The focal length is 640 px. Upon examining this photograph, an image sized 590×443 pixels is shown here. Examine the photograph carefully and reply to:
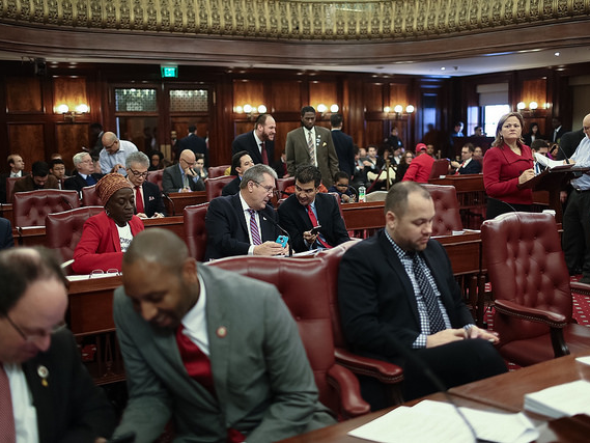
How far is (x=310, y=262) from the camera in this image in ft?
8.07

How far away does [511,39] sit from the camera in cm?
1094

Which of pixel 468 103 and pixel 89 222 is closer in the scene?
pixel 89 222

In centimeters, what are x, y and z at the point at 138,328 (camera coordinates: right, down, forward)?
(-44, 30, 182)

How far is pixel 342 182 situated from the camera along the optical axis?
7.29 m

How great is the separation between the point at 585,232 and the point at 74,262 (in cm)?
469

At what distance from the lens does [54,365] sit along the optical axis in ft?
5.57

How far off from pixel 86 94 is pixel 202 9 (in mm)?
3098

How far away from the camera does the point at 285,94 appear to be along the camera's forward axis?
14591 mm

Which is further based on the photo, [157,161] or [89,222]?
[157,161]

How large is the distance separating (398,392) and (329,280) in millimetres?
532

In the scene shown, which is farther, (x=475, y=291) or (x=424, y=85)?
(x=424, y=85)

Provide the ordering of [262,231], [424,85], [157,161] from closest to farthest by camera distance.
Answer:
[262,231] < [157,161] < [424,85]

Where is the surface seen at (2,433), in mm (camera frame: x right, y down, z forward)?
(-706, 511, 1559)

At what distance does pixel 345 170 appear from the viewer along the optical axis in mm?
8225

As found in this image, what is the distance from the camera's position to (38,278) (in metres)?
1.50

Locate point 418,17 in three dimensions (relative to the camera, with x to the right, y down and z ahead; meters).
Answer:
(2.32, -3.83, 12.00)

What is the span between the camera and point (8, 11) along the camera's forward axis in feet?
31.3

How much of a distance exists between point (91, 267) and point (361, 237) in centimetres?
366

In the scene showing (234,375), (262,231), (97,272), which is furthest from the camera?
(262,231)

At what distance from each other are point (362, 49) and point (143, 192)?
7476 mm

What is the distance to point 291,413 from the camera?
1828 millimetres

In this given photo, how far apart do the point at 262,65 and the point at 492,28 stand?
4471 mm
